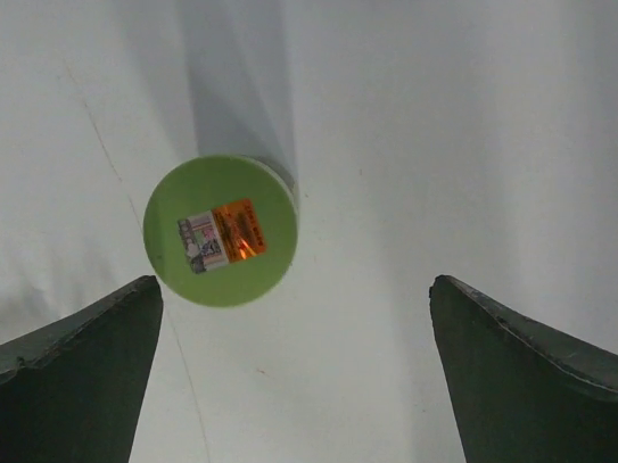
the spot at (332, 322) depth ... 267 millimetres
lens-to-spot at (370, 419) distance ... 276 millimetres
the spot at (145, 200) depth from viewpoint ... 256 millimetres
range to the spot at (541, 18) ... 247 millimetres
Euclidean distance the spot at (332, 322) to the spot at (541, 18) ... 189 millimetres
